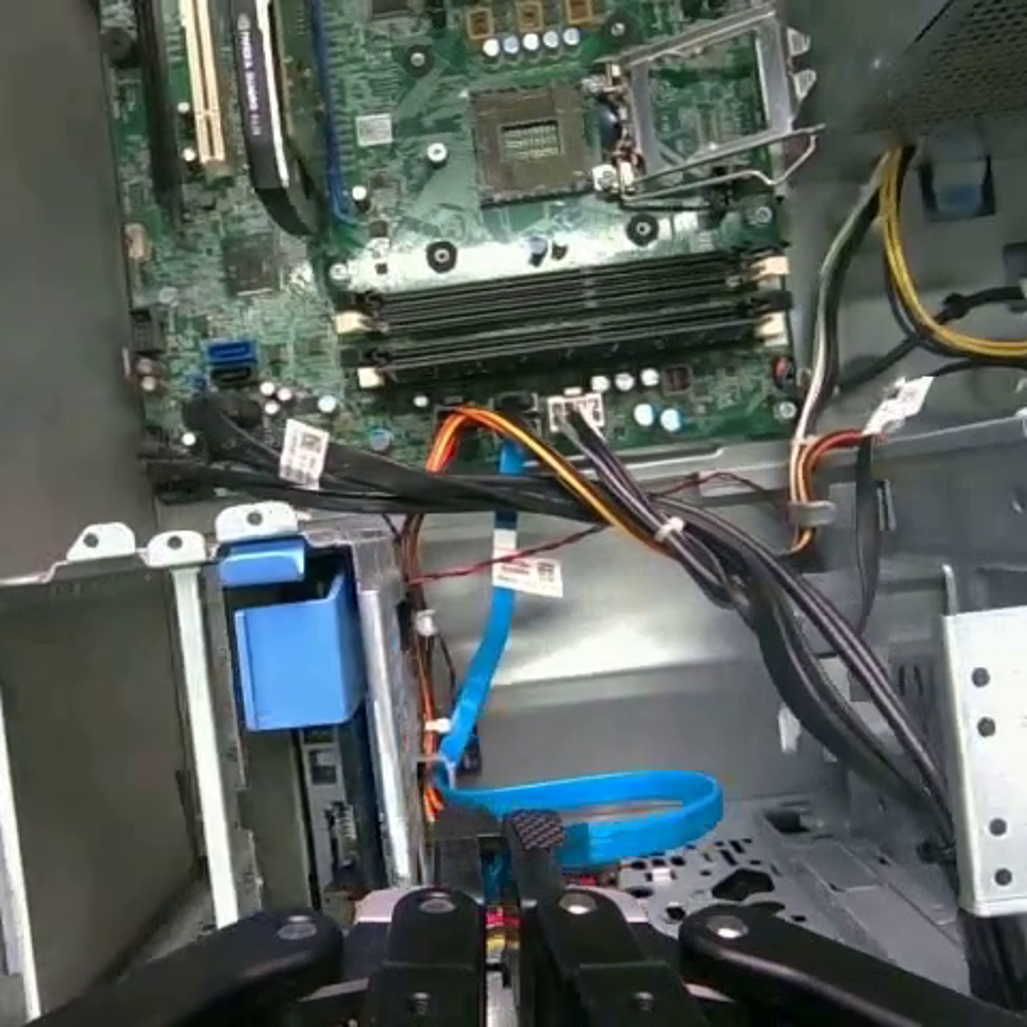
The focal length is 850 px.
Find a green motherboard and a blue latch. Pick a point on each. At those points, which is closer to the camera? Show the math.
Green motherboard: at (396, 230), depth: about 31.7 cm
Blue latch: at (298, 647), depth: about 17.9 cm
Compare the depths: 17.9 < 31.7
Answer: blue latch
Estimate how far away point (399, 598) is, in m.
0.242
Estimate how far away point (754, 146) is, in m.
0.292
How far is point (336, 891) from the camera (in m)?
0.183
